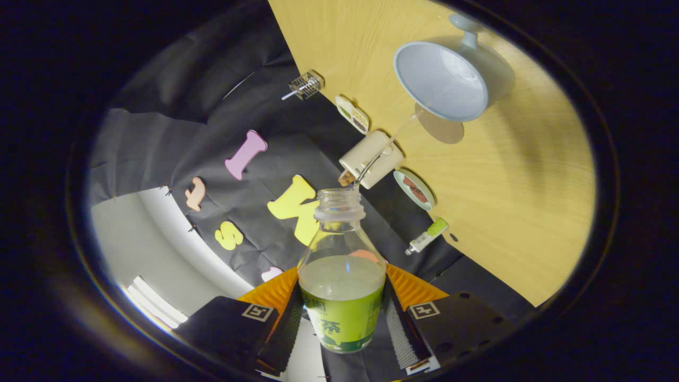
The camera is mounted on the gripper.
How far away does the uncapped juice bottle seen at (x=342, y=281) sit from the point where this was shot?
Around 8.8 cm
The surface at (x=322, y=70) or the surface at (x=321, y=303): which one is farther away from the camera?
The surface at (x=322, y=70)
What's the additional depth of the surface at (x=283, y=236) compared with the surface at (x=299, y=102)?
Around 17.5 cm
